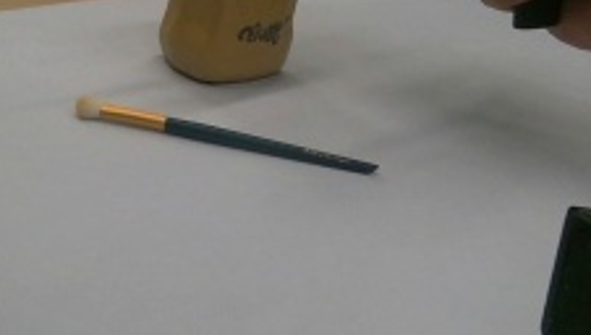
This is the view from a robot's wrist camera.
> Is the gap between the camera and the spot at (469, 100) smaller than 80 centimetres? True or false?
true
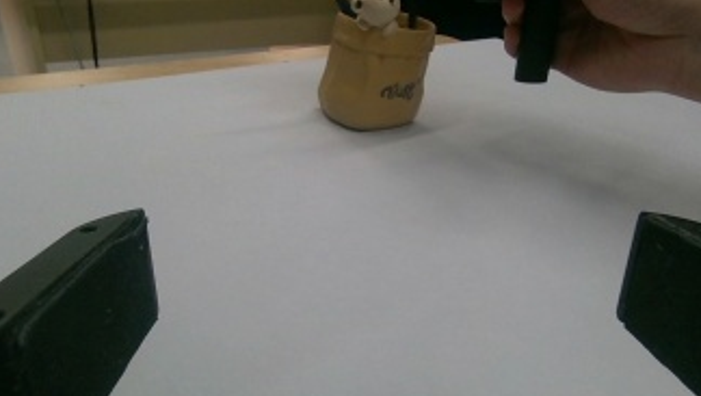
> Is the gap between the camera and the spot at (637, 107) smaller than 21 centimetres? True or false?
false
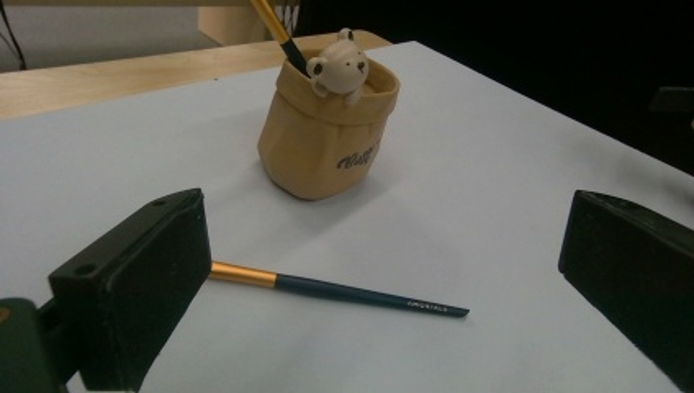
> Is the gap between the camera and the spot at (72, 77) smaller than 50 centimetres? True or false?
true
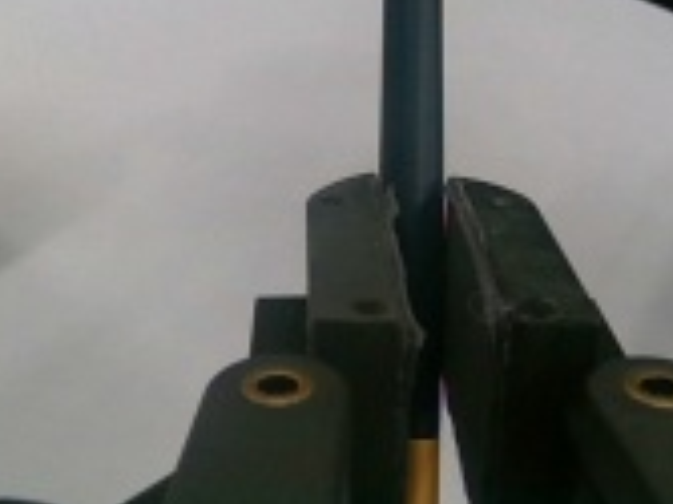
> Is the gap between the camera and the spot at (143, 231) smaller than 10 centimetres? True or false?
false
